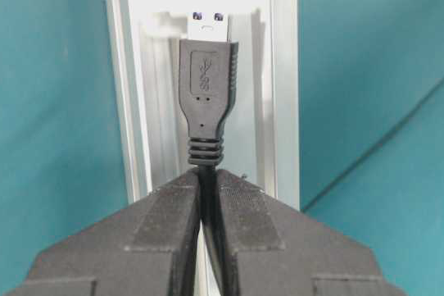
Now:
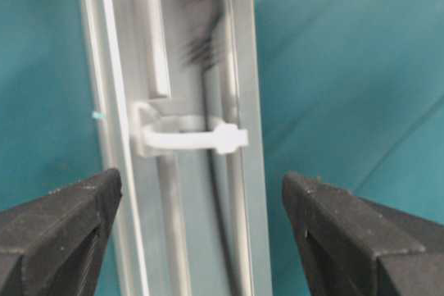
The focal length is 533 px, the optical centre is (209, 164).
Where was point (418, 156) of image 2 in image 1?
out of view
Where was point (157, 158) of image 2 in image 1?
[171, 41]
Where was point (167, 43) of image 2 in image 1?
out of view
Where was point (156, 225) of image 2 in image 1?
[167, 122]
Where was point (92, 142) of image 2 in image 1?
[101, 25]
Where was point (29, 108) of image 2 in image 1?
out of view
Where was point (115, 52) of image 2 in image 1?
out of view
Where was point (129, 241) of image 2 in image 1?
[136, 140]
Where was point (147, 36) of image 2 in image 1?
out of view
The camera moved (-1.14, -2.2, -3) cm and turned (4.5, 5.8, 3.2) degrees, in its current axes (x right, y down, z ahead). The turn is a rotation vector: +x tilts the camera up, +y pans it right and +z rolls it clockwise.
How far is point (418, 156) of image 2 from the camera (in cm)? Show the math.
Match in image 1: out of view, so can't triangulate
Depth by eye ≈ 31.4 cm
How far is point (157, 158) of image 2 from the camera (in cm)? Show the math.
Match in image 1: (171, 41)
Lens distortion: small
Without the rotation = (171, 41) rotated by (-4.5, -5.8, -3.2) degrees = (111, 87)
Parallax in y = 87 − 158 = -71 px
Pixels from centre = 87 − 164 = -77 px
Depth = (focal length × move down − pixels from centre × move ahead) / parallax = (533 × (-2.2) − (-77) × (-3)) / (-71) = (-1172.6 − 231) / (-71) = -1403.6 / (-71) = 19.8 cm
